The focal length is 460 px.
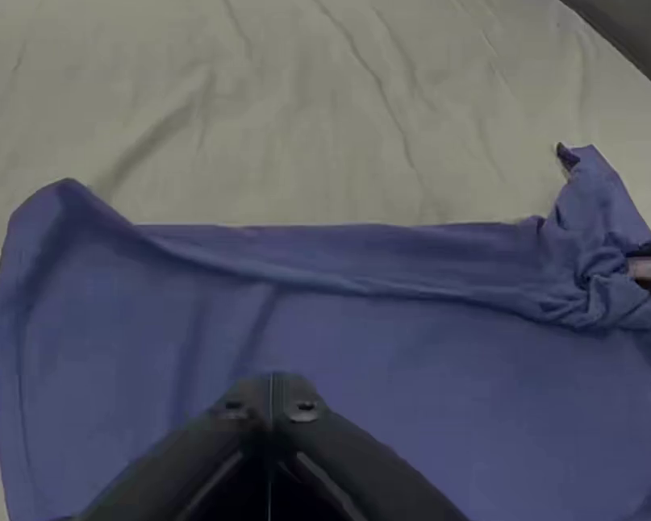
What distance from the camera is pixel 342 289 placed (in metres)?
0.313

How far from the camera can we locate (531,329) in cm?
33.6

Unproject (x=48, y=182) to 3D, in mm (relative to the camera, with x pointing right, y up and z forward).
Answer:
(-206, 52, 298)

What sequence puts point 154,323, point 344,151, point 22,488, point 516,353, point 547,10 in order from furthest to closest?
point 547,10
point 344,151
point 516,353
point 154,323
point 22,488

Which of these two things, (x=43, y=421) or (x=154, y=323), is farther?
(x=154, y=323)

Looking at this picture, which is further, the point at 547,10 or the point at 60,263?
the point at 547,10

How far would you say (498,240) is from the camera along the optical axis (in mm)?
377

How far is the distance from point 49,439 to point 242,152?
0.856 feet

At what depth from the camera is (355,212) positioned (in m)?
0.362

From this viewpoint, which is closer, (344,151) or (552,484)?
(552,484)

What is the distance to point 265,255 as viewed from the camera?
12.30 inches

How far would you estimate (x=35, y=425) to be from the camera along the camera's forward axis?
20.9cm

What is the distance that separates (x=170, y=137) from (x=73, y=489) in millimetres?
276

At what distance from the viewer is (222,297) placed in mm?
288

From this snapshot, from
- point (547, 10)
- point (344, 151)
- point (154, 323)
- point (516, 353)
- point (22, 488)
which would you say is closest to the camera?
point (22, 488)

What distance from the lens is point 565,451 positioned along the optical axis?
282mm

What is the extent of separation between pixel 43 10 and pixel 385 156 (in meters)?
0.441

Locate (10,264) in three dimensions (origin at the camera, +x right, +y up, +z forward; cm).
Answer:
(-20.2, -1.1, 25.1)

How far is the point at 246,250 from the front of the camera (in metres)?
0.311

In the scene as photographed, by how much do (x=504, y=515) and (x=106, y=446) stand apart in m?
0.232

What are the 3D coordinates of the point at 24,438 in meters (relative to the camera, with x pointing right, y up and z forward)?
(-0.155, -0.104, 0.203)

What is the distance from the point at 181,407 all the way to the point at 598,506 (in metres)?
0.284

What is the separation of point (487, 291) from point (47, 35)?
1.664ft
